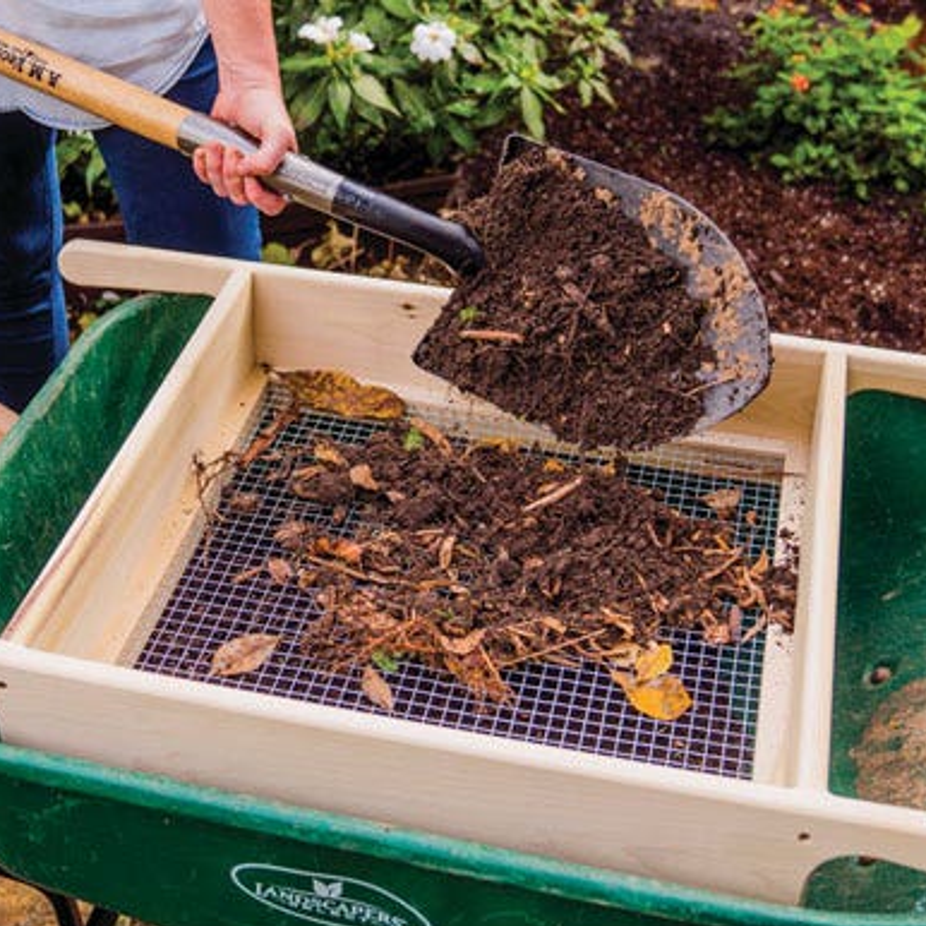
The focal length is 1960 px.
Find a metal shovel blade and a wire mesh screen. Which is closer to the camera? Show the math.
Metal shovel blade: pixel (701, 281), depth ≈ 157.0 cm
Wire mesh screen: pixel (437, 696), depth ≈ 141.8 cm
Comparison: 141.8 < 157.0
Closer: wire mesh screen
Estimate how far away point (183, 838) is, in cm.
130.4
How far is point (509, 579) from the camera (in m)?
1.487
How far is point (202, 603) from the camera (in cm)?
149.3
